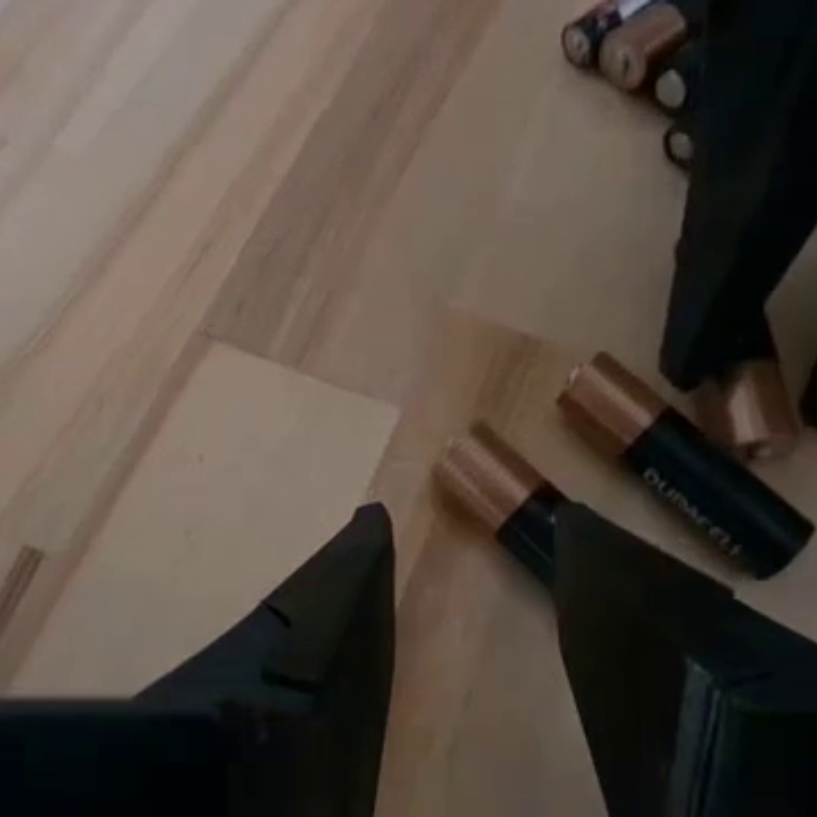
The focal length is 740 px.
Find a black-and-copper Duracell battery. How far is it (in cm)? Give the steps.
Pixel: (638, 430)
Endpoints: (574, 375), (791, 557)
Span in the image = √((791 − 574)² + (557 − 375)²) = 283 px
Real span ≈ 4.9 cm
Depth = focal length × real span / span in the image = 740 × 4.9 / 283 = 12.8 cm
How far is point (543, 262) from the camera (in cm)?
16.0
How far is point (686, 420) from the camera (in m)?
0.135
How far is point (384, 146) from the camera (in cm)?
17.2
